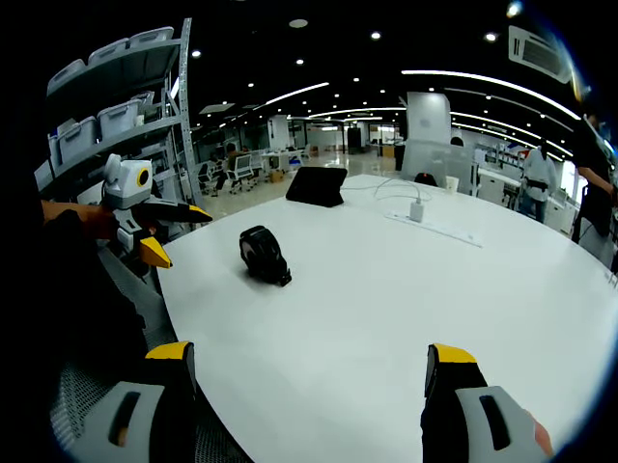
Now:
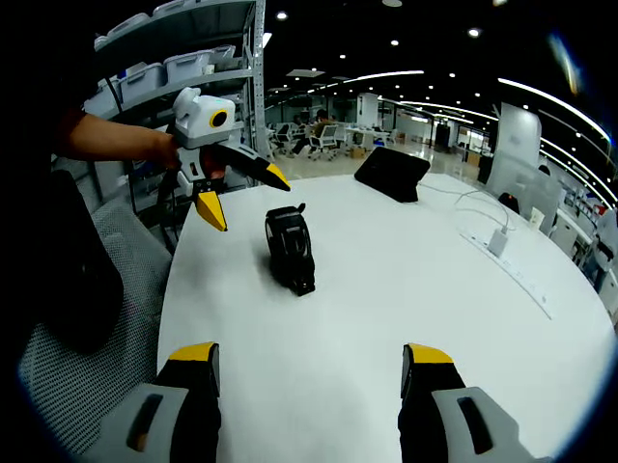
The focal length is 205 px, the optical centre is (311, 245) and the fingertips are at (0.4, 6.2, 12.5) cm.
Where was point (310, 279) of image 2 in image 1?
[286, 272]
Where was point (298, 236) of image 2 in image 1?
[272, 243]
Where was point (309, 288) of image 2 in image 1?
[287, 279]
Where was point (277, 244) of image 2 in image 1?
[257, 252]
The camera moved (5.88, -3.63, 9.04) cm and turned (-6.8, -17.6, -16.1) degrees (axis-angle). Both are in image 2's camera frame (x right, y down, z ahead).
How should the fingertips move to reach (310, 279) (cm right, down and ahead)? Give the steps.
Same point in image 1: (286, 272)
Lens distortion: small
Without the rotation = (286, 272) rotated by (6.8, 17.6, 16.1) degrees = (346, 249)
Parallax in x = 346 - 310 = 36 px
Pixels from centre = 346 - 311 = 35 px
Depth = (focal length * move right - pixels from centre * move ahead) / parallax = (205 * 5.88 - 35 * 9.04) / 36 = (1205.4 - 316.4) / 36 = 889 / 36 = 24.7 cm
Right of the camera = (x - centre x) * depth / focal length = (310 - 311) * 24.7 / 205 = -0.1 cm
Down from the camera = (y - centre y) * depth / focal length = (279 - 245) * 24.7 / 205 = 4.1 cm
From the fingertips = (right, down, depth) - fingertips = (-0.1, 4.1, 24.7) - (0.4, 6.2, 12.5) = (-0.5, -2.1, 12.2) cm
Between the fingers? no
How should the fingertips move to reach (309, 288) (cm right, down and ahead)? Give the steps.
Same point in image 1: (287, 279)
Lens distortion: small
Without the rotation = (287, 279) rotated by (6.8, 17.6, 16.1) degrees = (345, 256)
Parallax in x = 345 - 309 = 36 px
Pixels from centre = 345 - 311 = 34 px
Depth = (focal length * move right - pixels from centre * move ahead) / parallax = (205 * 5.88 - 34 * 9.04) / 36 = (1205.4 - 307.36) / 36 = 898.04 / 36 = 24.9 cm
Right of the camera = (x - centre x) * depth / focal length = (309 - 311) * 24.9 / 205 = -0.2 cm
Down from the camera = (y - centre y) * depth / focal length = (288 - 245) * 24.9 / 205 = 5.2 cm
From the fingertips = (right, down, depth) - fingertips = (-0.2, 5.2, 24.9) - (0.4, 6.2, 12.5) = (-0.6, -1.0, 12.4) cm
Between the fingers? no
